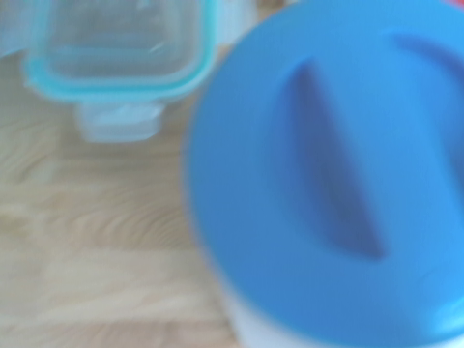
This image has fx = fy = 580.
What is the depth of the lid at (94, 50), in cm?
39.6
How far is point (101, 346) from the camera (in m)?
0.404
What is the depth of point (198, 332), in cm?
41.0
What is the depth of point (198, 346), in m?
0.407
